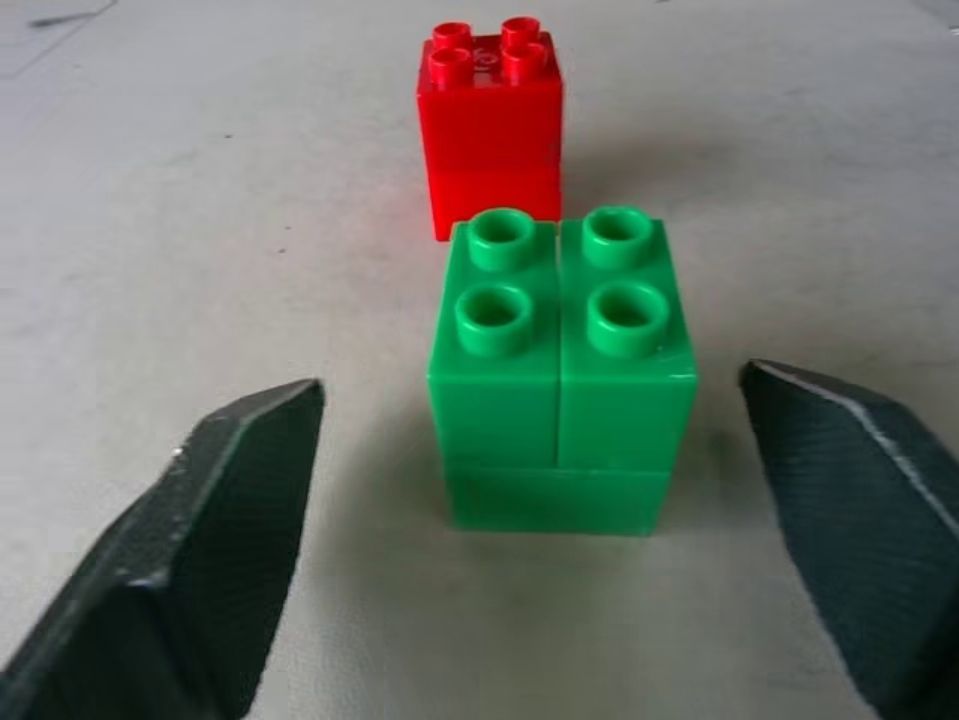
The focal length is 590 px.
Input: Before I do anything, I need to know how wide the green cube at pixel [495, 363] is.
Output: 0.016 metres.
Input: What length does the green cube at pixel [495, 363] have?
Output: 0.038 metres.
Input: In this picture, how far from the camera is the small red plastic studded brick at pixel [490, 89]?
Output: 0.123 metres.
